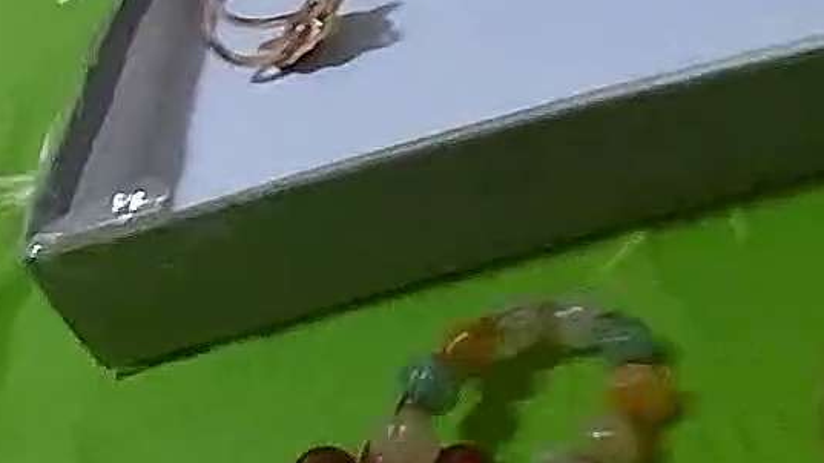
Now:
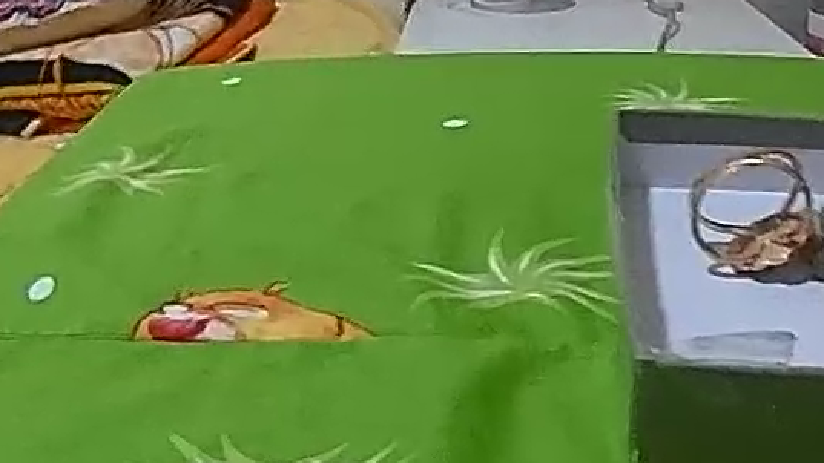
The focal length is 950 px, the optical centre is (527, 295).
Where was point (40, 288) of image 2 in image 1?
out of view
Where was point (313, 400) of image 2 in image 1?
out of view
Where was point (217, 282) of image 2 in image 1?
out of view
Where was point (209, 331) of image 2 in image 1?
out of view
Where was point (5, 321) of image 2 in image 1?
out of view
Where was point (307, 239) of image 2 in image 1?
out of view
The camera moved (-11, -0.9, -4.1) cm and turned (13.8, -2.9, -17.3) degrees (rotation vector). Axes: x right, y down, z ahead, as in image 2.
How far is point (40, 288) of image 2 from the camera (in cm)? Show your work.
Same point in image 1: out of view, so can't triangulate
Depth ~ 29.2 cm
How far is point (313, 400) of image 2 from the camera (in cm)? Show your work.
Same point in image 1: out of view, so can't triangulate
Depth ~ 24.4 cm
